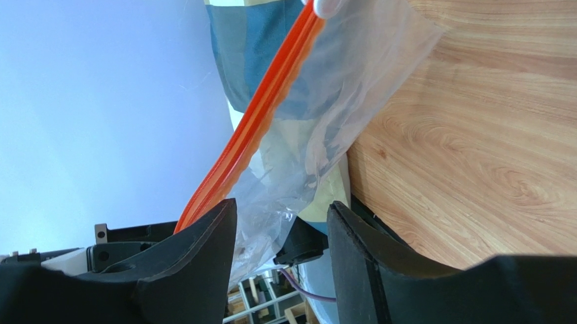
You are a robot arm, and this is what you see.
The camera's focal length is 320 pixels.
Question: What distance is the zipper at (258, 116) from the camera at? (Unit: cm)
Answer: I'd estimate 12.8 cm.

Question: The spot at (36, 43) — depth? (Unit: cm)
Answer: It's roughly 57.6 cm from the lens.

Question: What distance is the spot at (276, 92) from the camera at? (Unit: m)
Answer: The depth is 0.125 m.

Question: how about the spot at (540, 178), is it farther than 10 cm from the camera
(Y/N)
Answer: Y

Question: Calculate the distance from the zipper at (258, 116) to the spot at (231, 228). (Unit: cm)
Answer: The distance is about 4.7 cm.

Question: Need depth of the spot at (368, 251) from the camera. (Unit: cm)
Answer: Maybe 8.2 cm.

